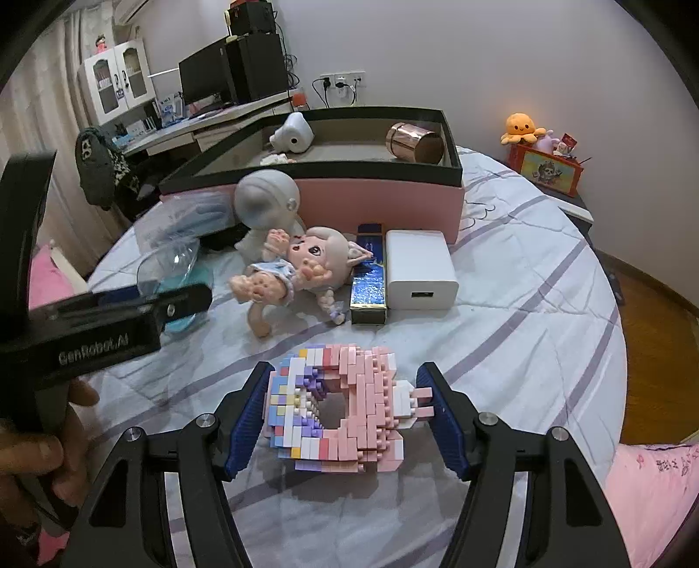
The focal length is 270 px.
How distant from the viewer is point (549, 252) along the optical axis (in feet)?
0.55

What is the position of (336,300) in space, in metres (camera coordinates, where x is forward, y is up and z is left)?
(0.156, 0.000, 0.005)

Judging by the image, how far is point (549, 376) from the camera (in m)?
0.11

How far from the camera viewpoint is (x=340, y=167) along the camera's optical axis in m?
0.16

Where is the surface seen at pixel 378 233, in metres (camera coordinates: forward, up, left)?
(0.180, 0.046, -0.023)

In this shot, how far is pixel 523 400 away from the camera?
0.10 meters

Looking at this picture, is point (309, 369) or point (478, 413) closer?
point (478, 413)

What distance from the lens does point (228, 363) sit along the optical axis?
0.14 meters

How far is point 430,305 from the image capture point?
14.6 centimetres

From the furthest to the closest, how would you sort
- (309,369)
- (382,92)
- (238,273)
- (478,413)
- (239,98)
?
(382,92) → (239,98) → (238,273) → (309,369) → (478,413)

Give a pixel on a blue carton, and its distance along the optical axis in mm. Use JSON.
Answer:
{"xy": [369, 275], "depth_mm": 155}

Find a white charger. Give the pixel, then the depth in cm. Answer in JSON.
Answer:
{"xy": [419, 270], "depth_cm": 14.2}

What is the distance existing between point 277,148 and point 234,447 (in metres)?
0.38

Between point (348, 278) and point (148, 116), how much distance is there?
268.1 centimetres

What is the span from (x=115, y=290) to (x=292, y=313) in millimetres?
140

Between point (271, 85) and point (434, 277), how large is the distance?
4.587 feet

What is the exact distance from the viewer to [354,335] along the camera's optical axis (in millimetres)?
143

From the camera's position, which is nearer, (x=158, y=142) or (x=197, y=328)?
(x=197, y=328)

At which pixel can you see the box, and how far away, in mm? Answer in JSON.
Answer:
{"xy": [393, 196], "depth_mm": 169}

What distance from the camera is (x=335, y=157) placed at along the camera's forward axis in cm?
30.4
